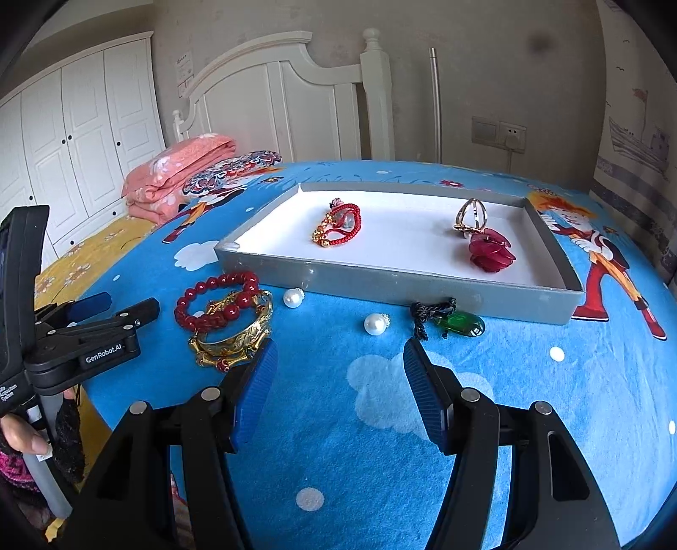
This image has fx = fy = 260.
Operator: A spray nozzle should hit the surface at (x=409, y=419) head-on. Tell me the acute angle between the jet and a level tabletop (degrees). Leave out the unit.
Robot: 90
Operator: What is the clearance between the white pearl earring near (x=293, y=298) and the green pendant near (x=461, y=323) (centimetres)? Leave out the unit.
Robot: 9.0
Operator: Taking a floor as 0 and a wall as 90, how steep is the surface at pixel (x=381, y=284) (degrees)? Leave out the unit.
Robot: 85
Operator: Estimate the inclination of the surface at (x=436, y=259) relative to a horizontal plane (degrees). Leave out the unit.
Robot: 2
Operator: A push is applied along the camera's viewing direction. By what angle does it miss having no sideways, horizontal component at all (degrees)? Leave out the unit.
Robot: 53
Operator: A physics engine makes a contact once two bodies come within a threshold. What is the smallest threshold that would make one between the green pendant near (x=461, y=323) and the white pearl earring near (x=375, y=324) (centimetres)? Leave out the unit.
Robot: 2.9
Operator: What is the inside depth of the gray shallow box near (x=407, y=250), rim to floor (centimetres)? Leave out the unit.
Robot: 2.9
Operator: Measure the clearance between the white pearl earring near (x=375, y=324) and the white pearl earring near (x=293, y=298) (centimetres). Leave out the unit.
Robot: 5.1
